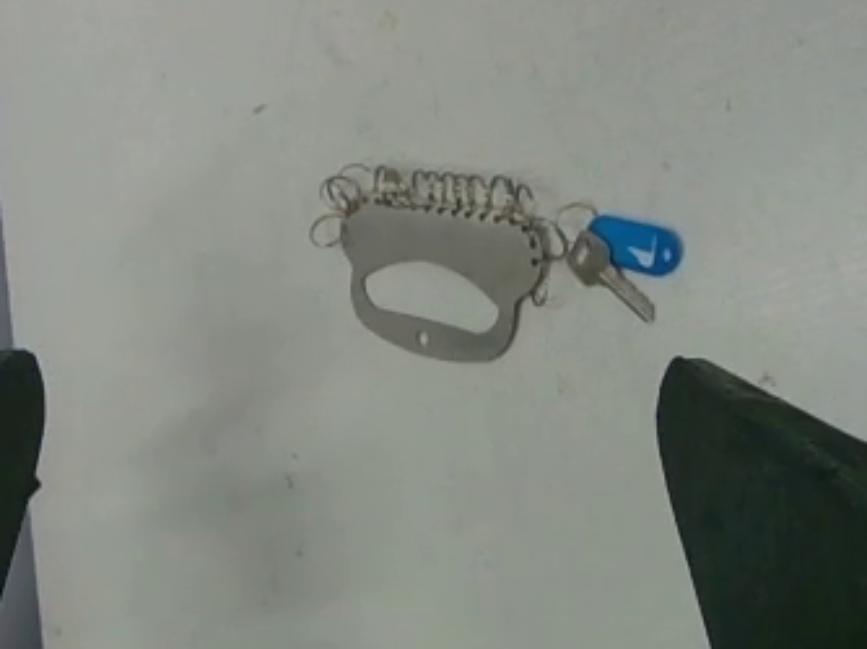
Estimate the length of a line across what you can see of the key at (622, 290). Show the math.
Physical size: about 5.3 cm
Endpoints: (573, 241), (652, 320)
Size in the image = sqrt((652 - 573)^2 + (320 - 241)^2) = 112 px
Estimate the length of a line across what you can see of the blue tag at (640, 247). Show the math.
Physical size: about 3.7 cm
Endpoints: (603, 240), (682, 255)
Size in the image = sqrt((682 - 603)^2 + (255 - 240)^2) = 80 px
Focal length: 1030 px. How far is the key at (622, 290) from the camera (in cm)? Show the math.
Distance = focal length * physical size / size in the image = 1030 * 5.3 / 112 = 48.7 cm
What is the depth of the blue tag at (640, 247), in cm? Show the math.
Distance = focal length * physical size / size in the image = 1030 * 3.7 / 80 = 47.6 cm
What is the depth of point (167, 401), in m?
0.739
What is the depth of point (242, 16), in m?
0.690
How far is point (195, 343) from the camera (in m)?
0.717
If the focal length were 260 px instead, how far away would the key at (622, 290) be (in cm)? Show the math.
Distance = focal length * physical size / size in the image = 260 * 5.3 / 112 = 12.3 cm
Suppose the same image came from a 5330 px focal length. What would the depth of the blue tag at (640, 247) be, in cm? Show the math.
Distance = focal length * physical size / size in the image = 5330 * 3.7 / 80 = 246.5 cm
